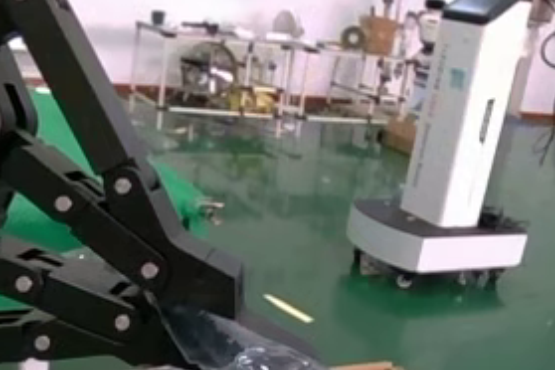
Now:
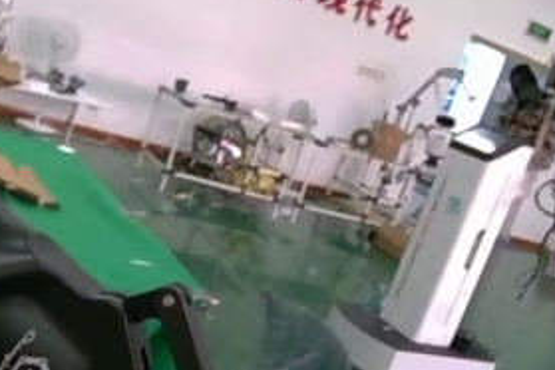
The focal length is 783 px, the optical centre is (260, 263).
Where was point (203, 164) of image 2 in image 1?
[197, 95]
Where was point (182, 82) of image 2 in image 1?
[158, 14]
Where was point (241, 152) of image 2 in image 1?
[233, 76]
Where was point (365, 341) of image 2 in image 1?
[389, 234]
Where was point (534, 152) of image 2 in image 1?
[532, 6]
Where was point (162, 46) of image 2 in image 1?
out of view
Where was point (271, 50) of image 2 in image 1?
out of view
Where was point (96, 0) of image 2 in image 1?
out of view
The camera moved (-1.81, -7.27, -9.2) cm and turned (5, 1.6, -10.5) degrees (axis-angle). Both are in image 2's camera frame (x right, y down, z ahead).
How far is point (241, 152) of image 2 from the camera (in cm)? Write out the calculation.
Match in image 1: (233, 76)
Lens distortion: small
Corrected for the turn = (233, 76) rotated by (-5, -1.6, 10.5) degrees = (240, 143)
Parallax in y = 143 − 152 = -9 px, too small to triangulate
Depth by eye ≈ 633.8 cm
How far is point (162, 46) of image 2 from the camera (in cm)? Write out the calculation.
Match in image 1: out of view, so can't triangulate
Depth by eye ≈ 634.3 cm
